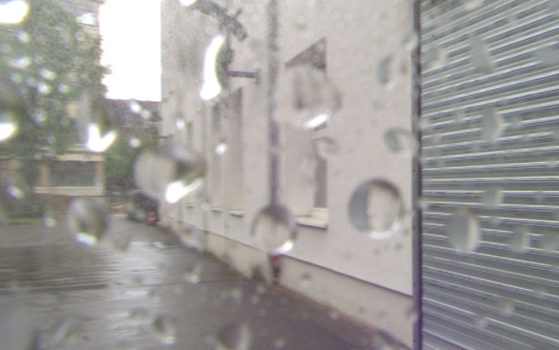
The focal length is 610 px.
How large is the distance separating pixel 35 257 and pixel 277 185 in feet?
26.5

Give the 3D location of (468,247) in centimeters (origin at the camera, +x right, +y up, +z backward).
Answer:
(148, -55, -464)

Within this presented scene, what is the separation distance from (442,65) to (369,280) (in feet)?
7.96

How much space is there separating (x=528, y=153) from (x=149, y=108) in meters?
19.0

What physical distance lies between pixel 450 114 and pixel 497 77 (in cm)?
69

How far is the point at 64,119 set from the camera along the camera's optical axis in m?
33.8

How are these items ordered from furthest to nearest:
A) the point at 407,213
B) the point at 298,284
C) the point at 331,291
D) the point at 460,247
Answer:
the point at 298,284, the point at 331,291, the point at 407,213, the point at 460,247

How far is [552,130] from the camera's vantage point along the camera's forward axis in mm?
3820

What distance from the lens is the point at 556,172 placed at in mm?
3764

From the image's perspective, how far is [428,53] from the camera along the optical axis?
209 inches

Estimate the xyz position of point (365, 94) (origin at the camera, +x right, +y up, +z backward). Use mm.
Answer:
(934, 836, -6556)

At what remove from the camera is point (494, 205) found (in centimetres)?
437

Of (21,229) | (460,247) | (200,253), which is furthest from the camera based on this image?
(21,229)

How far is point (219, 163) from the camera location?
14397 millimetres

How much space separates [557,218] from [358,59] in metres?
3.45

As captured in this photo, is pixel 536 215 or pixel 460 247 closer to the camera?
pixel 536 215

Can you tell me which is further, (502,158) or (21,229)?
(21,229)

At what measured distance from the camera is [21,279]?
37.5ft

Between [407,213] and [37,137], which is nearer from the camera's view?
[407,213]

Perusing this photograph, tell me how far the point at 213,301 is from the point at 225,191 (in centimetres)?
468

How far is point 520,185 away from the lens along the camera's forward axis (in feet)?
13.4

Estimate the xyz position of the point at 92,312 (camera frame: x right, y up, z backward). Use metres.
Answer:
(-2.37, -1.69, -7.92)

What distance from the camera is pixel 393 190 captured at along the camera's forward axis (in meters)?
5.90
